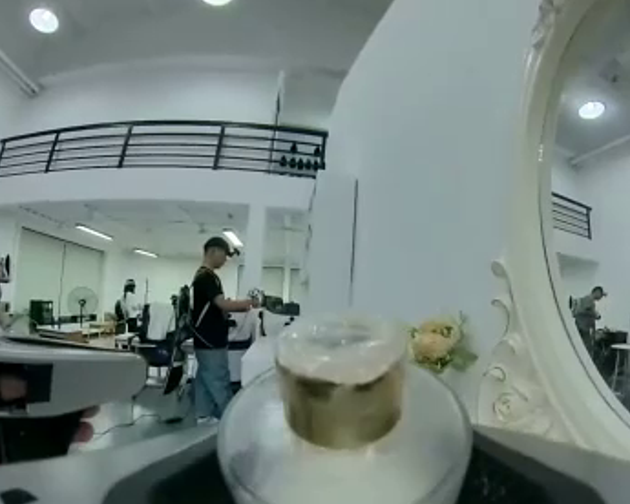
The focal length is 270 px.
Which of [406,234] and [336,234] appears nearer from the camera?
[406,234]

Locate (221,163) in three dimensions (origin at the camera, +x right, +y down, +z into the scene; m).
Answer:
(-1.393, -1.331, 4.023)

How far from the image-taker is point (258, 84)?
4478mm

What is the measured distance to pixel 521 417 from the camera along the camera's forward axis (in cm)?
28.0

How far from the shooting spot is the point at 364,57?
81.30 inches

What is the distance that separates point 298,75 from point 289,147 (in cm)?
164.7

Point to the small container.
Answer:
(342,453)

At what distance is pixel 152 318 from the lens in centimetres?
282.1

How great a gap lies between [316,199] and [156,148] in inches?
140.64

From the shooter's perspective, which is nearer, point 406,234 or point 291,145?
point 406,234

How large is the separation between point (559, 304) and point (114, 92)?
627.3 cm

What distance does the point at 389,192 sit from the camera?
1.121m

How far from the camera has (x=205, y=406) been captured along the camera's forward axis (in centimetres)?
214.0

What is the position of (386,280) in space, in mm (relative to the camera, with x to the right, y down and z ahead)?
(277, 108, 1042)

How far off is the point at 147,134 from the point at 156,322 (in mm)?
2974

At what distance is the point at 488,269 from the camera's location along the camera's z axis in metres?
0.464

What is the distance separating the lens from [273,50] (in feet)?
13.910

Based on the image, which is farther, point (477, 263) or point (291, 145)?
point (291, 145)
